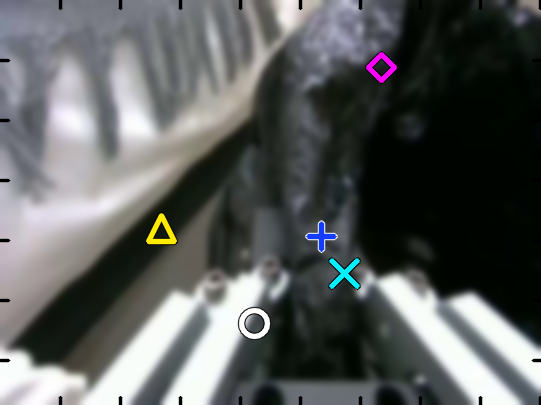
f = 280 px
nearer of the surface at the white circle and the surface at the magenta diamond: the surface at the white circle
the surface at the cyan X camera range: 4 in
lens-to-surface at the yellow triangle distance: 15 in
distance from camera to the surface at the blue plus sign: 4 in
